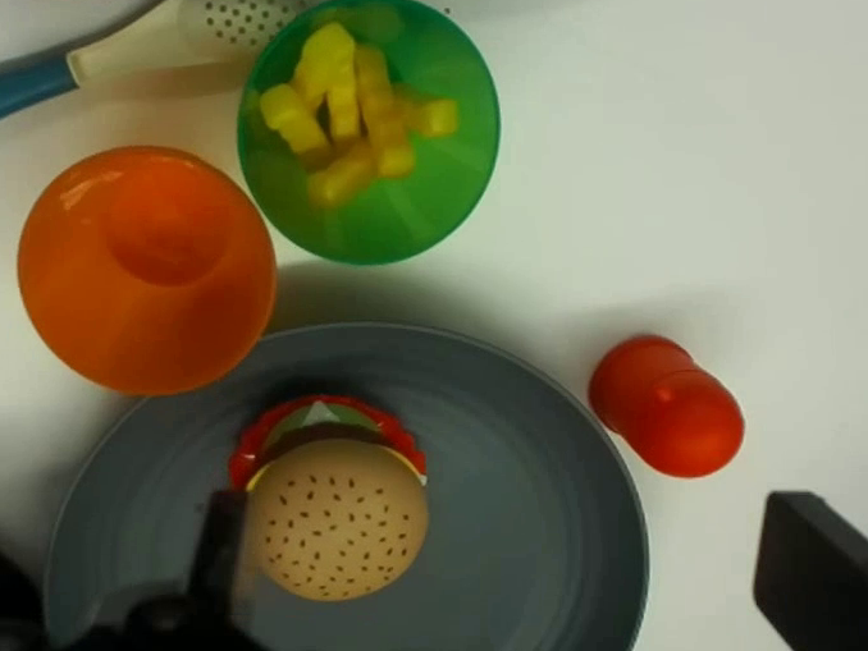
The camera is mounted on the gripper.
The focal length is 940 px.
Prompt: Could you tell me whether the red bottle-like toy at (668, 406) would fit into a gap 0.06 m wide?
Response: yes

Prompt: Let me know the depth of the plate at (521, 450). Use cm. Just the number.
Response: 39.9

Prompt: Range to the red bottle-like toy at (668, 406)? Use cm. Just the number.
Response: 34.6

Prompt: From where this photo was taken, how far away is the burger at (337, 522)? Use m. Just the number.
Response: 0.334

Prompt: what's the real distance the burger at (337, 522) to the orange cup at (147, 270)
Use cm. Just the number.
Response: 12.2

